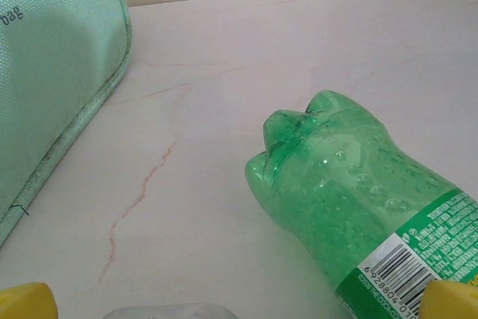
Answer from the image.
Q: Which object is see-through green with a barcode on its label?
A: A plastic bottle
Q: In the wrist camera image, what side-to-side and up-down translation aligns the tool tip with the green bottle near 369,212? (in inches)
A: 1.7 inches right, then 0.2 inches up
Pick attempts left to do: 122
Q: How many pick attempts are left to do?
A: There are 122 pick attempts left to do.
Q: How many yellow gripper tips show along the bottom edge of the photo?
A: Two yellow tips
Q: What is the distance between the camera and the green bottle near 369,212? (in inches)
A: 4.7 inches
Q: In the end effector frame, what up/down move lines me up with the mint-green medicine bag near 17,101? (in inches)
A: 0.8 inches up
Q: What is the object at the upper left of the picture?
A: It is a mint-green bag.
